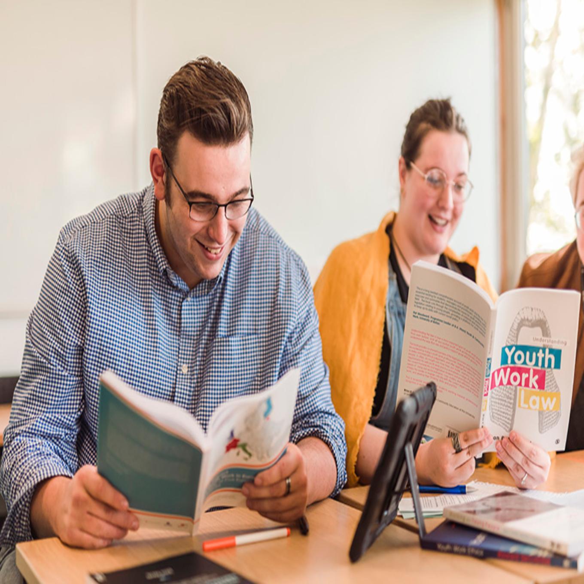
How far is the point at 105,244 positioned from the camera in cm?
158

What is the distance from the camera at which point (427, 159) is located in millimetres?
2146

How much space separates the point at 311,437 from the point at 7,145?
2.03 m

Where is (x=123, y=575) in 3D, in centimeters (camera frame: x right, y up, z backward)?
(-24, -40, -104)

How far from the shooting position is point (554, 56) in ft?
13.0

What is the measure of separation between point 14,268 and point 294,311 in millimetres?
1738

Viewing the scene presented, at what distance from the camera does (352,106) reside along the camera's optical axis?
3.79 metres

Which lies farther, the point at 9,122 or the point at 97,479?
the point at 9,122

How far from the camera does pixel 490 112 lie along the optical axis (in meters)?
4.27

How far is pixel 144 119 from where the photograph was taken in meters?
3.25

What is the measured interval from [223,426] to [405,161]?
1.36m

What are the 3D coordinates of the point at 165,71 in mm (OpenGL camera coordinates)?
(-566, 988, -3305)

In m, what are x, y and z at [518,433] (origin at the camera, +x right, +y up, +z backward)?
(0.46, -0.29, -1.51)

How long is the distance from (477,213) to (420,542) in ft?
10.7

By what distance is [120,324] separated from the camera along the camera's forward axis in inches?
59.4

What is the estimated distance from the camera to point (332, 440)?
59.7 inches

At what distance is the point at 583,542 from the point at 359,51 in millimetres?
3151

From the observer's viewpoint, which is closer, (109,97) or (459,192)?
(459,192)

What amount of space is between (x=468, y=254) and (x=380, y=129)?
5.78 feet

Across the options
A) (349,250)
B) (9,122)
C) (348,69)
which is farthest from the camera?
(348,69)

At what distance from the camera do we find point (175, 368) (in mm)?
1542

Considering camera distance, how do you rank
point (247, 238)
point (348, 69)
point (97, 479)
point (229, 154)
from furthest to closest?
1. point (348, 69)
2. point (247, 238)
3. point (229, 154)
4. point (97, 479)
